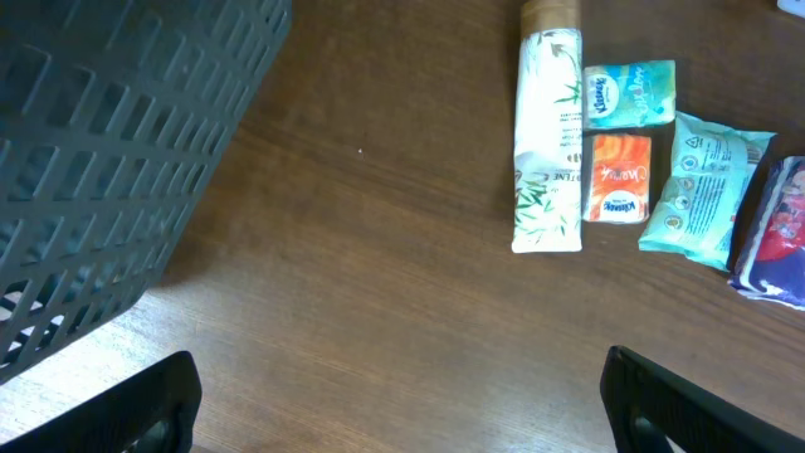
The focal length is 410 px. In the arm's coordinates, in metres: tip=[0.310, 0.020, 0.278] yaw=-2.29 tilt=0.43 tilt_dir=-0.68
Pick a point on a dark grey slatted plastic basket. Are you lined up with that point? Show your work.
Dark grey slatted plastic basket: at (132, 74)
Where the gripper would land: (408, 254)
Error right in the image: about -0.136 m
Error up in the image: about 0.103 m
Image right, in the arm's axes = (cos(yaw), sin(yaw)) = (cos(-2.29), sin(-2.29)) = (-0.659, -0.752)
Image up, in the arm's axes = (-sin(yaw), cos(yaw)) = (0.752, -0.659)
Move = error right * image right + error up * image up = -0.136 * (-0.659, -0.752) + 0.103 * (0.752, -0.659) = (0.167, 0.034) m
Goal = tip + move = (0.310, 0.020) + (0.167, 0.034) = (0.477, 0.054) m
Length of the move = sqrt(0.167^2 + 0.034^2) = 0.170 m
Lined up (within 0.02 m)? 0.170 >= 0.02, so no
